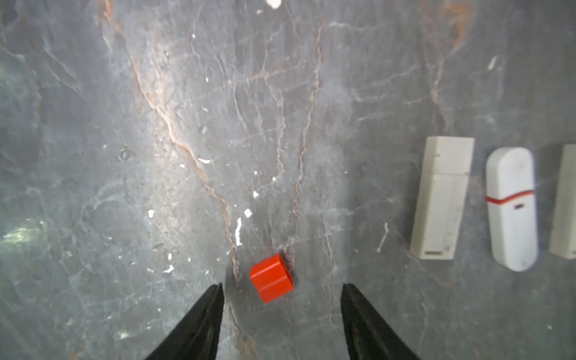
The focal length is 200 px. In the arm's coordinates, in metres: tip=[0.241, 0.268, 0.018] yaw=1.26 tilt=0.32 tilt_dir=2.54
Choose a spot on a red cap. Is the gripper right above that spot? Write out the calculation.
Red cap: pixel (271, 278)
Going straight down, the gripper lands at: (283, 290)
Gap right in the image ≈ -0.006 m
Gap up in the image ≈ 0.006 m
Image right, in the arm's axes = (cos(yaw), sin(yaw)) = (cos(1.26), sin(1.26)) = (0.306, 0.952)
Image up, in the arm's axes = (-sin(yaw), cos(yaw)) = (-0.952, 0.306)
Move = gap right · image right + gap up · image up = -0.006 · (0.306, 0.952) + 0.006 · (-0.952, 0.306) = (-0.008, -0.004) m
Goal = tip + move = (0.241, 0.268) + (-0.008, -0.004) = (0.233, 0.264) m
Length of the move = √((-0.008)² + (-0.004)²) = 0.009 m
Lined up (within 0.02 m)? 0.009 < 0.02, so yes
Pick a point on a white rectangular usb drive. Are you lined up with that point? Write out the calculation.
White rectangular usb drive: pixel (447, 164)
Going straight down, the gripper lands at: (283, 290)
Gap right in the image ≈ 0.075 m
Gap up in the image ≈ 0.058 m
Image right, in the arm's axes = (cos(yaw), sin(yaw)) = (cos(1.26), sin(1.26)) = (0.306, 0.952)
Image up, in the arm's axes = (-sin(yaw), cos(yaw)) = (-0.952, 0.306)
Move = gap right · image right + gap up · image up = 0.075 · (0.306, 0.952) + 0.058 · (-0.952, 0.306) = (-0.032, 0.089) m
Goal = tip + move = (0.241, 0.268) + (-0.032, 0.089) = (0.209, 0.357) m
Length of the move = √((-0.032)² + 0.089²) = 0.095 m
Lined up (within 0.02 m)? 0.095 ≥ 0.02, so no
